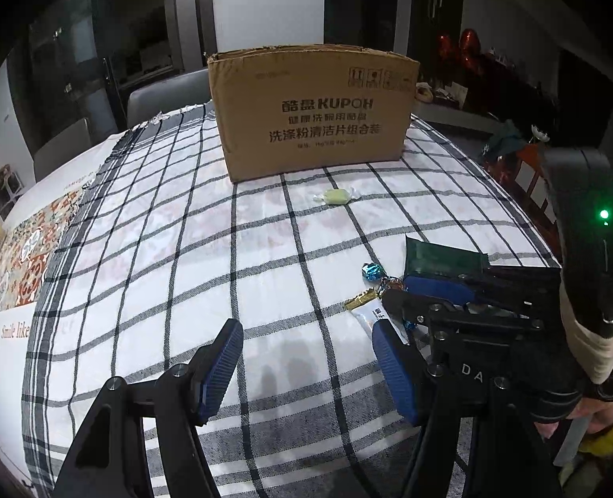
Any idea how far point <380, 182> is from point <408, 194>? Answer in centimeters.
About 3.8 centimeters.

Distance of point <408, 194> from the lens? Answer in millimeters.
About 269 millimeters.

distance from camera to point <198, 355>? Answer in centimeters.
About 8.5 centimeters.

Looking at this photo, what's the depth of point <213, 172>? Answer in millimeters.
About 301 millimeters.

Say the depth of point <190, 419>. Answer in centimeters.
About 5.5 centimeters.

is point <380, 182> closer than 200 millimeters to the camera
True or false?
False.

